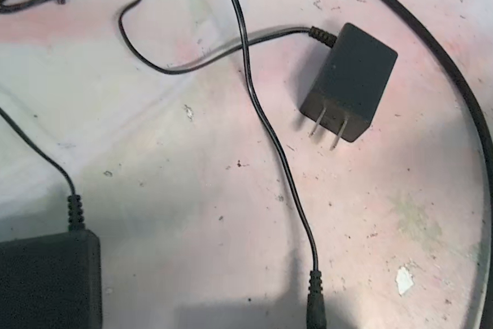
1. Which way, left or right in the camera's view, would the larger adapter at [13, 295] move if kicked on the side turned away from the small pronged power adapter at [347, 81]?
(A) right
(B) left
A
2. If this image were rotated a full 360 degrees, on which side of the small pronged power adapter at [347, 81] would the larger adapter at [13, 295] be, right or left?
(A) right
(B) left
B
3. If this photo were flipped upside down, would the small pronged power adapter at [347, 81] appear above the larger adapter at [13, 295]?
(A) no
(B) yes
A
4. Flicking between left and right images of a stereo camera here, which would appear to jump less: the larger adapter at [13, 295] or the small pronged power adapter at [347, 81]?
(A) the larger adapter
(B) the small pronged power adapter
B
